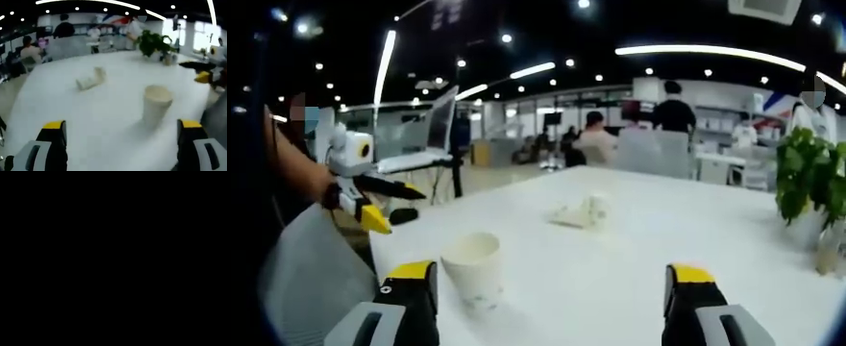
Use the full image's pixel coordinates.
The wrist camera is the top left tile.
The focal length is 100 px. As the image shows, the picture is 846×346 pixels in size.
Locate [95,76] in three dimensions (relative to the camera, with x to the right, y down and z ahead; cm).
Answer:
(-8.1, -3.9, 44.3)

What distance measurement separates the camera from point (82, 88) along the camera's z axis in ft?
1.318

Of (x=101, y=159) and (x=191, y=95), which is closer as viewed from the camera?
(x=101, y=159)

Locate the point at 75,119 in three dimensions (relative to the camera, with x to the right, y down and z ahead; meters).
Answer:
(-0.112, 0.102, 0.265)

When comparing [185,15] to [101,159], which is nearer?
[101,159]

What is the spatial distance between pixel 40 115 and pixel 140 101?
1.192 feet

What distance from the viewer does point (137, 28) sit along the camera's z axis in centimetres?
143.5

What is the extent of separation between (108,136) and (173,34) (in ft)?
19.068

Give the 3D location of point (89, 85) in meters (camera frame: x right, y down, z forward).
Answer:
(-0.105, -0.001, 0.418)

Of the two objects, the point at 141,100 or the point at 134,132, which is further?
the point at 141,100

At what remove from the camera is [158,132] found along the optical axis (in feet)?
0.714

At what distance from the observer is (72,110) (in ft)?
0.982

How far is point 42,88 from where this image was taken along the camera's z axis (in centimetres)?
41.3

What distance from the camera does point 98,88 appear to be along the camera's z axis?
429 millimetres

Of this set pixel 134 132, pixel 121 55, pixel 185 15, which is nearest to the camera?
pixel 134 132

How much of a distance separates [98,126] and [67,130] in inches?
3.50

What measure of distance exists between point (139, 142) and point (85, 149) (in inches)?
4.97

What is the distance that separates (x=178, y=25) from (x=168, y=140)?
7.469 feet

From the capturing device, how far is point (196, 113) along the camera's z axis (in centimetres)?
24.8

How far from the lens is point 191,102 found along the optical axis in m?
0.311

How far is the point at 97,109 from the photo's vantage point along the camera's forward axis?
0.308 metres

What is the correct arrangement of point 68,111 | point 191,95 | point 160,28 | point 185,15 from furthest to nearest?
point 160,28 → point 185,15 → point 191,95 → point 68,111

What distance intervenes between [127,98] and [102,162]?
0.247 meters
